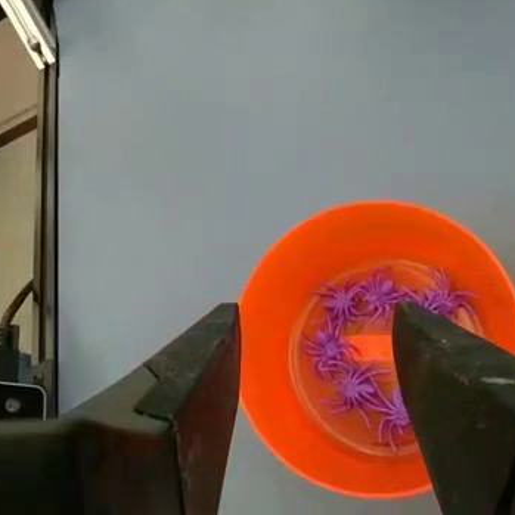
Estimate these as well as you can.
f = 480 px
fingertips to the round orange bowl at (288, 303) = 132 mm
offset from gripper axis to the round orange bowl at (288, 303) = 1 mm left, 54 mm down
